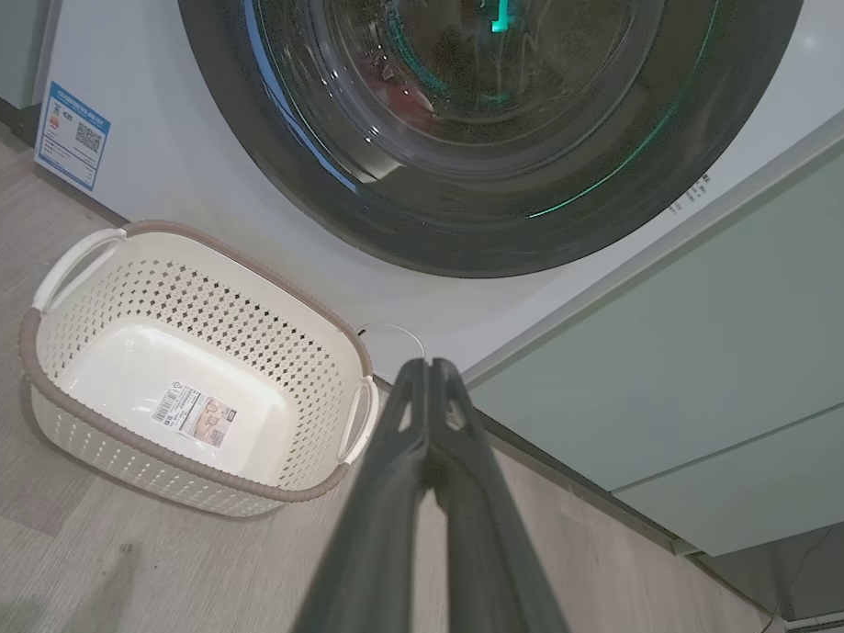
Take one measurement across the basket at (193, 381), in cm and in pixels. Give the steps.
Real size ≈ 24.7 cm
Endpoints: (140, 487), (254, 265)
Size in the image = √((254 − 140)² + (487 − 265)²) = 250 px
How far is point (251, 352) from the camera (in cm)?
58.0
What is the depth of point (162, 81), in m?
0.441
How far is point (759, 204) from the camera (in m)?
0.455
